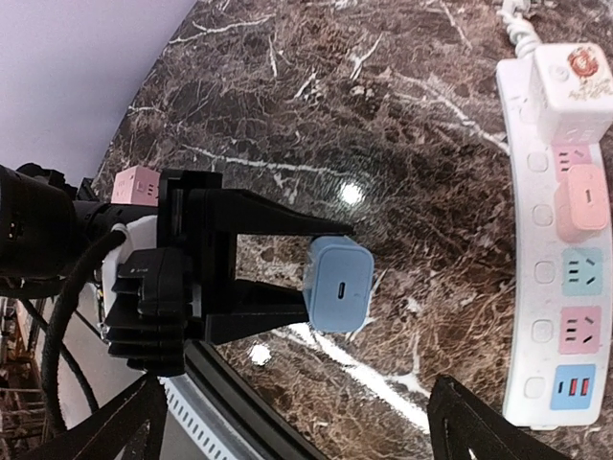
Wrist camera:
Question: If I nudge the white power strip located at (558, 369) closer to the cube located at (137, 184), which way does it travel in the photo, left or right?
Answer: left

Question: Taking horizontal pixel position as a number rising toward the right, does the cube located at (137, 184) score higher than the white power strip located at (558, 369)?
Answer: no

